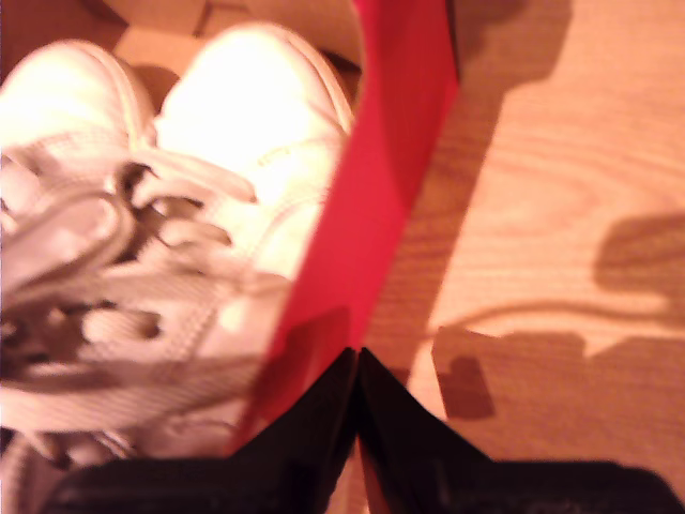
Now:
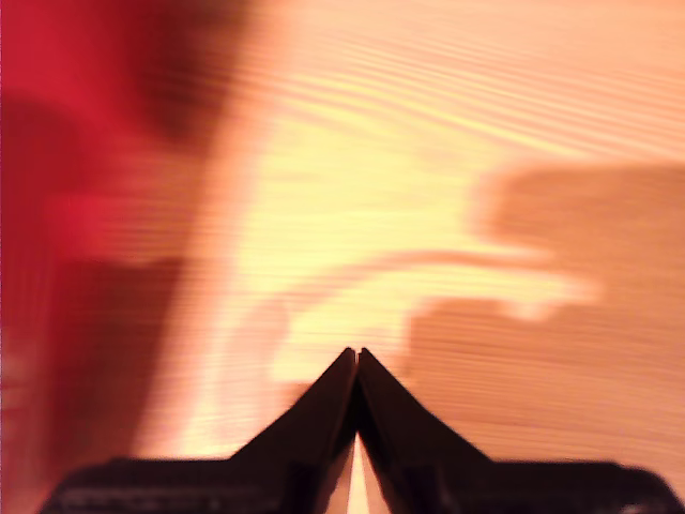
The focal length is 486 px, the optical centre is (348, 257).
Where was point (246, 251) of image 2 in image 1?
[441, 305]
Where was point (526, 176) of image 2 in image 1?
out of view
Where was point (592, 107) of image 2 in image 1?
out of view
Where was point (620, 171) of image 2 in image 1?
out of view
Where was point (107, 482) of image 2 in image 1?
on the gripper
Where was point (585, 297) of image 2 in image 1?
out of view
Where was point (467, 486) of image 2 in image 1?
on the gripper
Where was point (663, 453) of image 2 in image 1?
out of view
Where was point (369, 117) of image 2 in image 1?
[577, 165]
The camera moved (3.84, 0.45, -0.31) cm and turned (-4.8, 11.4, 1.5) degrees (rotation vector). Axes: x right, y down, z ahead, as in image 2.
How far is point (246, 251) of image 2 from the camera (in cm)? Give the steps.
In image 1: (441, 305)
Lens distortion: small
With the camera's turn undone = (441, 305) rotated by (4.8, -11.4, -1.5) degrees = (344, 262)
Disparity in x = 344 - 246 = 98 px
Pixels from centre = 344 - 348 = -4 px
Depth = (focal length * move right - pixels from centre * move ahead) / disparity = (486 * 3.84 - (-4) * (-0.31)) / 98 = (1866.24 - 1.24) / 98 = 1865 / 98 = 19.0 cm
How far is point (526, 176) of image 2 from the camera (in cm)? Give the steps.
In image 1: out of view, so can't triangulate
Depth by eye: about 18.5 cm
